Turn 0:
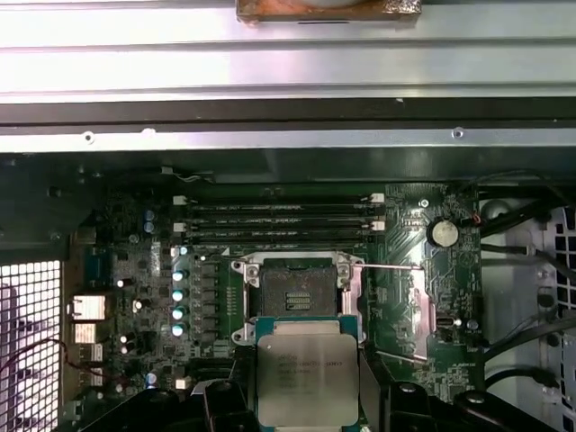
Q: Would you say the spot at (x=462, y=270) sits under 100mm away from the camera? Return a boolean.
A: false
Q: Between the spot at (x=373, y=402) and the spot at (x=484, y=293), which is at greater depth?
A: the spot at (x=484, y=293)
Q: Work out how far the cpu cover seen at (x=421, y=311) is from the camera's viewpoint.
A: 272mm
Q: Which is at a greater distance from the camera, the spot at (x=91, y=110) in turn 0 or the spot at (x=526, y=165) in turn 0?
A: the spot at (x=526, y=165) in turn 0
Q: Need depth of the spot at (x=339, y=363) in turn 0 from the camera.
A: 150mm
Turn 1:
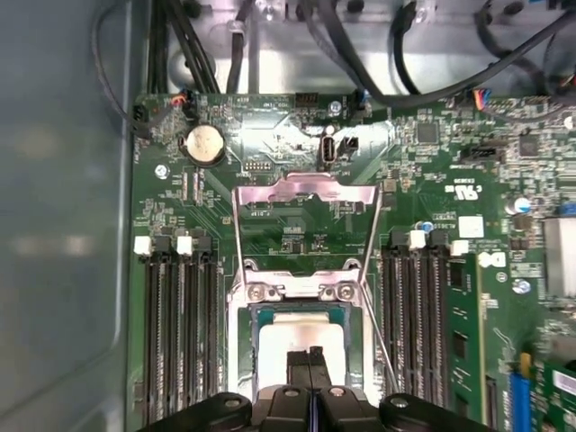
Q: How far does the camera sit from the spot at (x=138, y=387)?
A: 182mm
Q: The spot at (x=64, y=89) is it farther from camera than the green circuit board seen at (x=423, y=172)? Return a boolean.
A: false
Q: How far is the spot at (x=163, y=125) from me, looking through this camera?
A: 196mm
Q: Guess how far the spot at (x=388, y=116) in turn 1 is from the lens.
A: 200mm
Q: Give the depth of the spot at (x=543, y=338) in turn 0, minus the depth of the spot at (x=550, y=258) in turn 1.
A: 97mm
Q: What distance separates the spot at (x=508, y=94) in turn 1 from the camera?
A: 215mm
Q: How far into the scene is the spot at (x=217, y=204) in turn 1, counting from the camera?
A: 193mm
